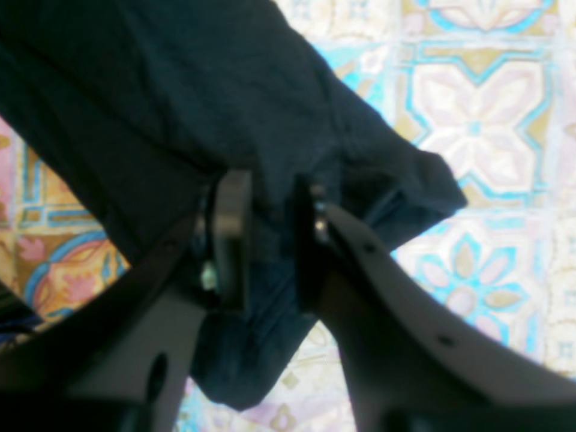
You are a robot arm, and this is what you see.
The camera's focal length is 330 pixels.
- From where this photo was taken, how far away is the surface at (381, 133)?
- Seen from the camera, the surface at (381, 133) lies at a depth of 15.4 cm.
- How far would I have to move to get from the surface at (381, 133) to the surface at (346, 245) in a straight line?
- The Euclidean distance from the surface at (381, 133) to the surface at (346, 245) measures 8.7 cm.
- Distance of the surface at (234, 351) from the lens?
- The camera is separated from the surface at (234, 351) by 14.6 cm.
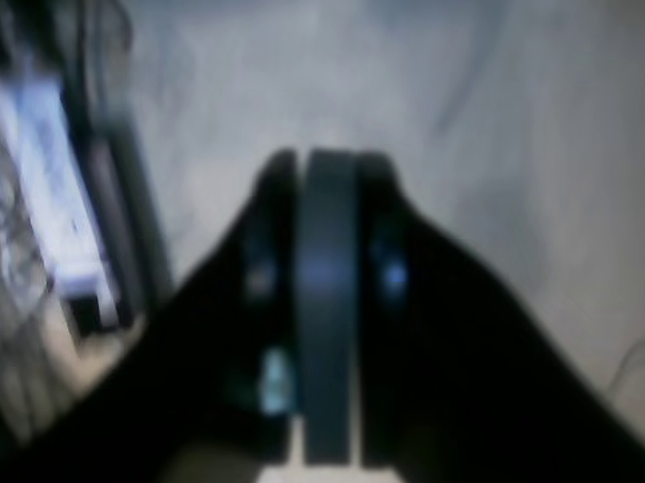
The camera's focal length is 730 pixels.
- From where this photo was taken, how far away is the surface at (640, 16)?
- Seen from the camera, the surface at (640, 16) lies at a depth of 23.3 cm.
- How far would I have to move to get from the surface at (433, 108) to the surface at (501, 70) in a straight line?
- The Euclidean distance from the surface at (433, 108) to the surface at (501, 70) measures 2.6 cm.
- Distance of the surface at (501, 70) from the lens?
- The camera is separated from the surface at (501, 70) by 24.3 cm.
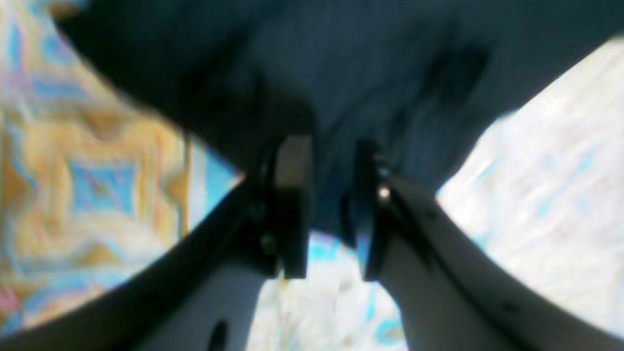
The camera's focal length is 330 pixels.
- From where this photo was taken, how far away is the surface at (396, 347)?
- Seen from the camera, the surface at (396, 347) lies at a depth of 18.9 cm.
- How far would I have to move to get from the surface at (553, 276) to the surface at (426, 158) in a straight line?
- The Euclidean distance from the surface at (553, 276) to the surface at (426, 158) measures 11.9 cm.
- Distance of the surface at (553, 276) from the lens?
- The camera is separated from the surface at (553, 276) by 20.3 cm.
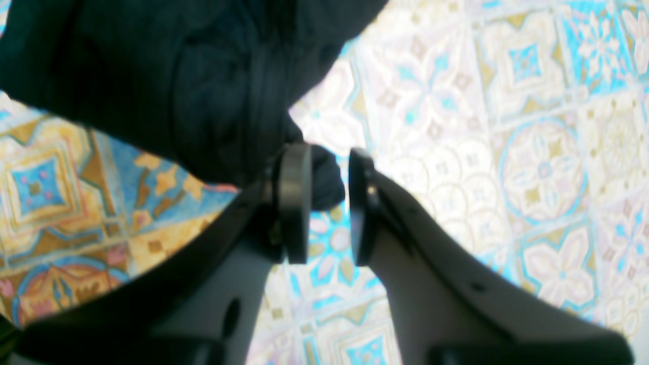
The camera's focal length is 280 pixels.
- From where this photo was taken, how far away is the surface at (23, 207)?
- Seen from the camera, the surface at (23, 207) lies at a depth of 16.6 cm.
- How far would I have to move to get from the surface at (331, 32) to the surface at (23, 207) in a straight line?
- The Euclidean distance from the surface at (331, 32) to the surface at (23, 207) measures 22.4 cm.
- Distance of the surface at (275, 68) from the lens?
- The camera is separated from the surface at (275, 68) by 17.7 cm.
